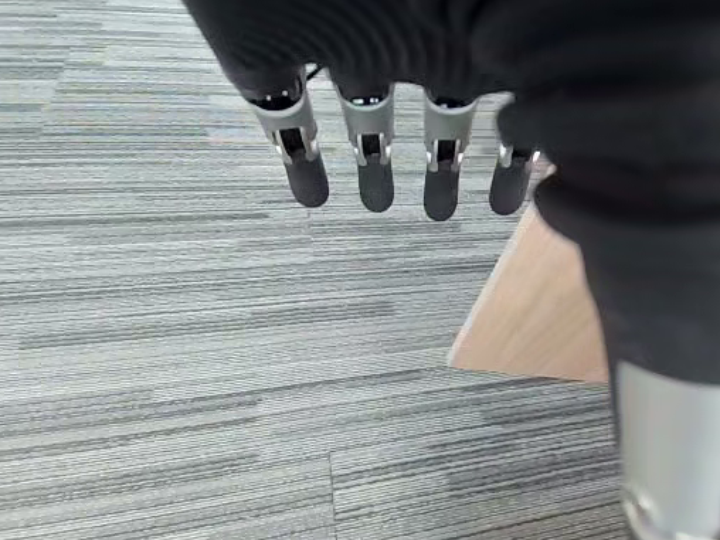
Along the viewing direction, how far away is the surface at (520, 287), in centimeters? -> approximately 37.5 centimeters
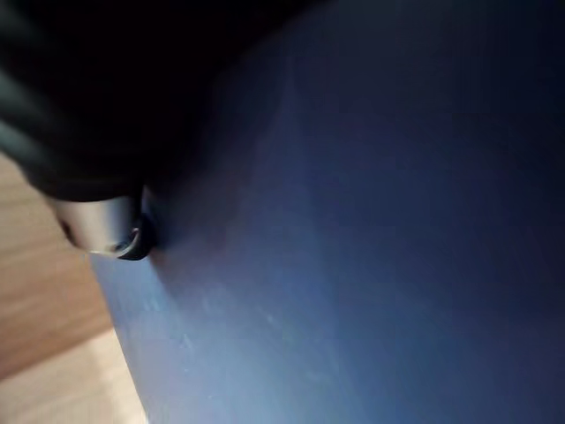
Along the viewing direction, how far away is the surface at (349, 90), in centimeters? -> approximately 4.5 centimeters
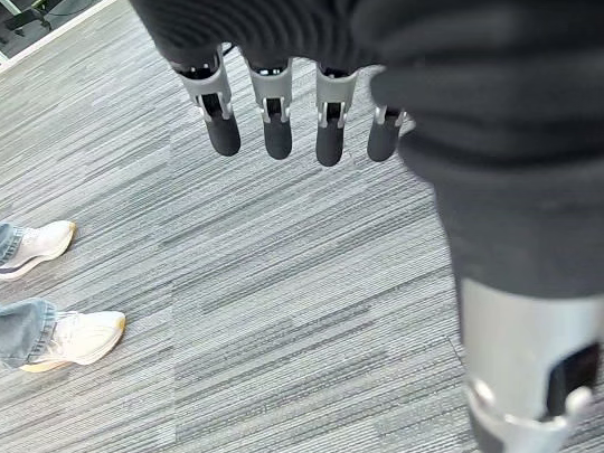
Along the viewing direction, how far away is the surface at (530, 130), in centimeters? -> approximately 5.1 centimeters
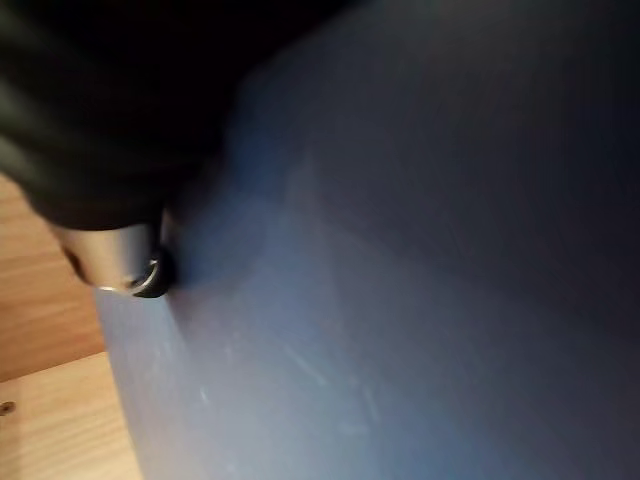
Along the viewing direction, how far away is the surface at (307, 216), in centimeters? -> approximately 5.4 centimeters
